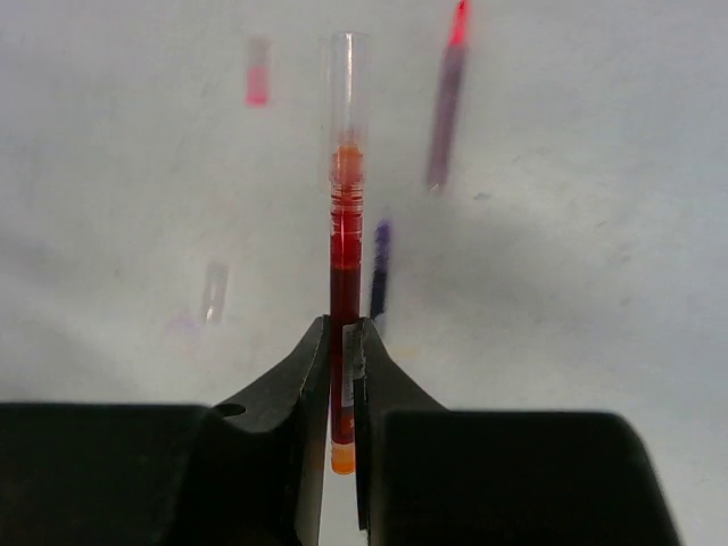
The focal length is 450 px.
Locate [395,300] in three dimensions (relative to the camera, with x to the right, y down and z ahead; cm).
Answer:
(1.9, 1.3, 27.6)

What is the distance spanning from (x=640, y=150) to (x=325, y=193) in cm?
17.7

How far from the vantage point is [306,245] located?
0.29m

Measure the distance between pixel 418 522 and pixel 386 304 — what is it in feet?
0.79

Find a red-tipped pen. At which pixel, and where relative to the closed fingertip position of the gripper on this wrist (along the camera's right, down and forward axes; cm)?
(446, 102), offset (5.3, -11.8, 10.5)

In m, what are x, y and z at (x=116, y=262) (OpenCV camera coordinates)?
(-0.188, -0.013, 0.336)

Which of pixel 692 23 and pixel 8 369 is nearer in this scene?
pixel 692 23

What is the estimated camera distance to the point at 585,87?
0.766 feet

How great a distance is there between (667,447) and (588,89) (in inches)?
7.82

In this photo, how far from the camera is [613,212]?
0.24 m

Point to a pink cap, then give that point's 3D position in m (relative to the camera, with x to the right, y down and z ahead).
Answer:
[258,85], at (-0.068, -0.125, 0.286)

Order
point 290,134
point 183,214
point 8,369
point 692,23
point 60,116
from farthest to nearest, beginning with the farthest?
point 8,369
point 60,116
point 183,214
point 290,134
point 692,23

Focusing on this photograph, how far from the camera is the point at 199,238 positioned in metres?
0.31

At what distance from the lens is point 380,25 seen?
260 mm

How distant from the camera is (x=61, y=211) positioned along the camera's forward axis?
1.134ft

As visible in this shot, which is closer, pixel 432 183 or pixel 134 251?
pixel 432 183

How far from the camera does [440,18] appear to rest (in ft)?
0.82

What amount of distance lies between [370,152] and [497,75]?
0.08 meters

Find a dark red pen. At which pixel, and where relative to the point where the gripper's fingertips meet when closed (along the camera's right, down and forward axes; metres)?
(345, 239), offset (0.001, -0.029, -0.016)

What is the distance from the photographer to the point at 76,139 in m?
0.33

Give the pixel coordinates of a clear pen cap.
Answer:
(346, 68)
